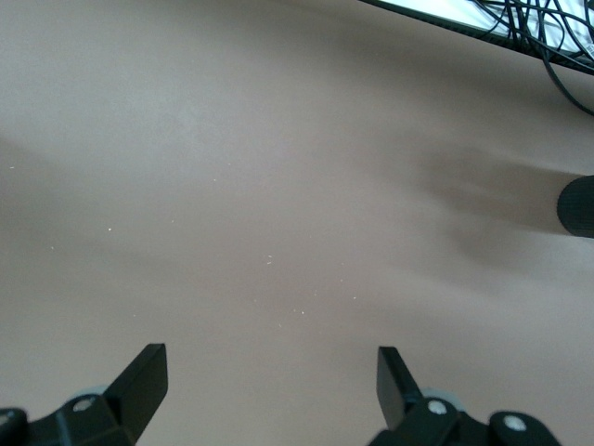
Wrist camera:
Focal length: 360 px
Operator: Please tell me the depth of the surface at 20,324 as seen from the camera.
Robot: 598mm.
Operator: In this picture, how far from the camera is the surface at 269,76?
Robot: 558mm.
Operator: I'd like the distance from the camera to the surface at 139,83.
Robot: 566mm.
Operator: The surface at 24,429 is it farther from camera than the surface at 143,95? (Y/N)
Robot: N.
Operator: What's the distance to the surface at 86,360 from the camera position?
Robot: 598mm.
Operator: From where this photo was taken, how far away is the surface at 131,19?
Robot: 560mm.
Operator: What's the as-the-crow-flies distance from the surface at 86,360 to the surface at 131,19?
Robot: 560mm.
